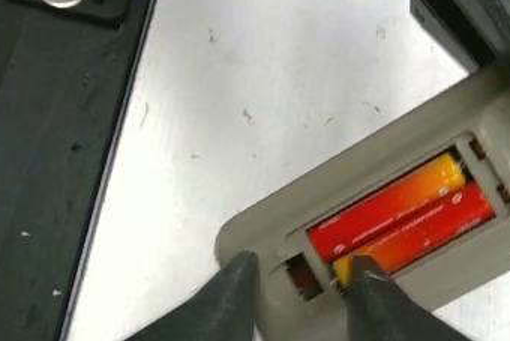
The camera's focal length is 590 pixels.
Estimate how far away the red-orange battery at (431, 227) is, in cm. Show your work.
True span: about 4.1 cm
Endpoints: (339, 279), (485, 197)
Span in the image = sqrt((485 - 339)^2 + (279 - 197)^2) = 167 px
Depth = focal length * true span / span in the image = 590 * 4.1 / 167 = 14.5 cm
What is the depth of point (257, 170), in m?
0.336
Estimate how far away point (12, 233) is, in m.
0.301
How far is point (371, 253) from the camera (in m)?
0.145
